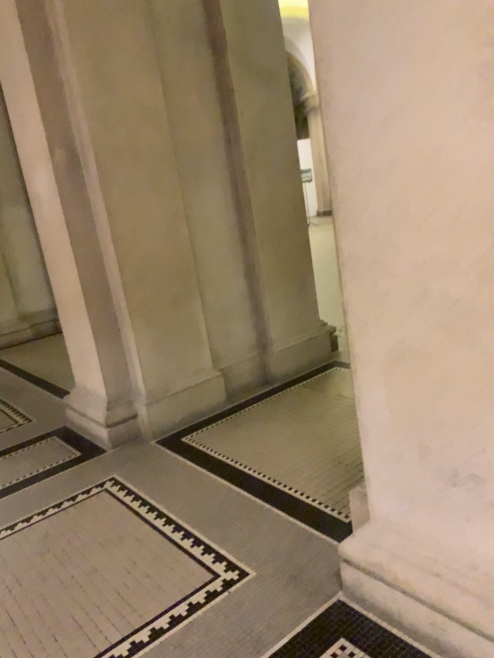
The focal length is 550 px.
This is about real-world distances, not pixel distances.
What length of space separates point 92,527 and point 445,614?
1.64 metres

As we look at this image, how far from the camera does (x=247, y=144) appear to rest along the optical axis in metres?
3.81

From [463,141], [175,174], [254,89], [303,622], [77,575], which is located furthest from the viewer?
[254,89]

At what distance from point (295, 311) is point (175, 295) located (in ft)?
3.61

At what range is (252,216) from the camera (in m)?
3.90

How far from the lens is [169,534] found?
2.41 m

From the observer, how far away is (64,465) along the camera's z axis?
10.8ft

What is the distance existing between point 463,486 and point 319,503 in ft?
3.41

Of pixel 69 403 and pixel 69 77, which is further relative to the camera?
pixel 69 403

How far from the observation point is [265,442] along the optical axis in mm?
3156

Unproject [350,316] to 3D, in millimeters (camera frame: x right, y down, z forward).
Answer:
(320, -17, 1686)

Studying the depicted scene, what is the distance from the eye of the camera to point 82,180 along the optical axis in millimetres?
3191

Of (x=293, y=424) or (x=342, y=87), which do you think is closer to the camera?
(x=342, y=87)

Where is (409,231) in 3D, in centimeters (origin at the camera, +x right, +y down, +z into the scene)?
(42, -24, 142)

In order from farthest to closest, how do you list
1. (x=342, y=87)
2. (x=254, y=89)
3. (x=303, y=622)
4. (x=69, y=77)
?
(x=254, y=89)
(x=69, y=77)
(x=303, y=622)
(x=342, y=87)

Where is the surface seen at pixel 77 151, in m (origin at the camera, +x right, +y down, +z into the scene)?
(-0.97, -0.98, 3.15)

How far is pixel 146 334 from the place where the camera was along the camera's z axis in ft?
11.2

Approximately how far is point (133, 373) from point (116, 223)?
92 cm

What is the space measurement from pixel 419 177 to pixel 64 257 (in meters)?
2.59

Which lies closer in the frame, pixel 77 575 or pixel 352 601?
pixel 352 601

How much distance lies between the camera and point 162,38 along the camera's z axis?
3.40 metres

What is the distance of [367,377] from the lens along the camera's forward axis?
5.53 ft

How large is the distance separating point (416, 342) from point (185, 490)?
171 cm
